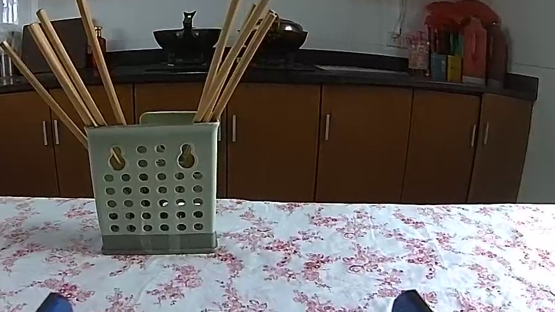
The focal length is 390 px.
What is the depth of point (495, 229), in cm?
47.2
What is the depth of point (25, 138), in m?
1.53
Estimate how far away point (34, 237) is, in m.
0.43
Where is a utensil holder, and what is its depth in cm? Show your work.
Pixel: (157, 192)
Endpoints: (92, 182), (215, 182)
Span in the image = 215 − 92 = 123 px
Real span ≈ 12.7 cm
Distance from the camera = focal length × real span ÷ span in the image = 390 × 12.7 ÷ 123 = 40.3 cm
